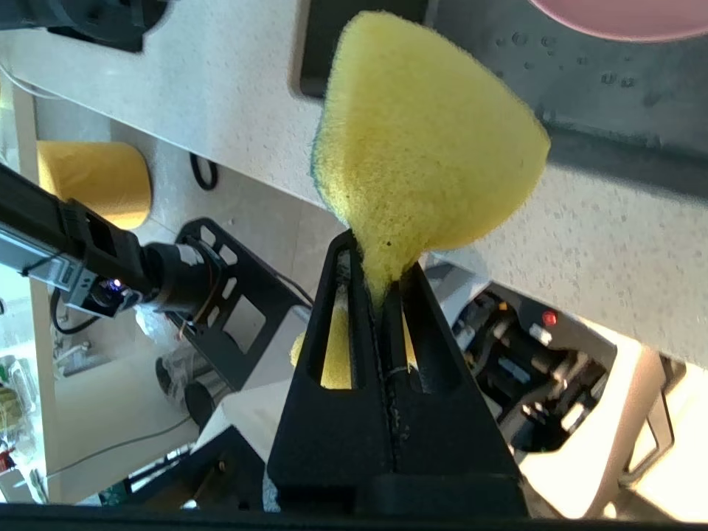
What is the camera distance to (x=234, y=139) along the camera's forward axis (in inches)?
21.53

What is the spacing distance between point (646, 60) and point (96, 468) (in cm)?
165.0

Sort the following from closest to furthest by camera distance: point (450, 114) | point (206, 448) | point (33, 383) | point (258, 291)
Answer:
point (450, 114) → point (206, 448) → point (258, 291) → point (33, 383)

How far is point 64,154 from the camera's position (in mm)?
1879

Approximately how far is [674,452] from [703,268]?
1043mm

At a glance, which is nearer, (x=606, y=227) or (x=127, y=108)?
(x=606, y=227)

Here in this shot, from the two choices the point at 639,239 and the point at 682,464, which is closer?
the point at 639,239

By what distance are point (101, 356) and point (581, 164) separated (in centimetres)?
315.5

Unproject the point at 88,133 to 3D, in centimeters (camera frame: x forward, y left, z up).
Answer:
(243.4, 141.6, 70.4)

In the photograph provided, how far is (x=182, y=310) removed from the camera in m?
0.597

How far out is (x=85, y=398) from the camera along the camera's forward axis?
162.4 centimetres

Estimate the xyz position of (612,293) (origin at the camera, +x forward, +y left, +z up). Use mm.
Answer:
(340, -179, -19)

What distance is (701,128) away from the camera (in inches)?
17.99

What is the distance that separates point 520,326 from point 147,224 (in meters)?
1.822

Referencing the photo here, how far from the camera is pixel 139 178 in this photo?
211.2 cm

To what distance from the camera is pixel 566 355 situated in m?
1.042

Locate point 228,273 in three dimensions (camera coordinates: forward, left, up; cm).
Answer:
(60.5, 16.3, -1.1)

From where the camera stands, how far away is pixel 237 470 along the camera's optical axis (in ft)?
0.910

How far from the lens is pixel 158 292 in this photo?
0.543 metres

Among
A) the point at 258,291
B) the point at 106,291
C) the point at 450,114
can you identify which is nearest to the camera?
the point at 450,114

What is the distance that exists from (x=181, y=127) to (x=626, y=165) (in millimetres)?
500

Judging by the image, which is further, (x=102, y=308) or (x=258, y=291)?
(x=258, y=291)

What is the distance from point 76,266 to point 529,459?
100.2 centimetres
